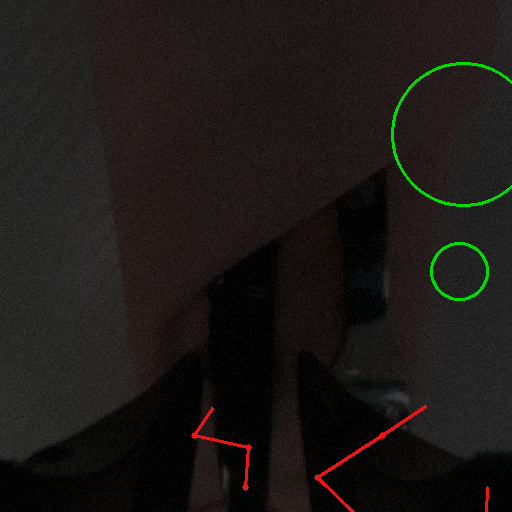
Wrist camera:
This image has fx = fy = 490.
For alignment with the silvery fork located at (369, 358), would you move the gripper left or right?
Right
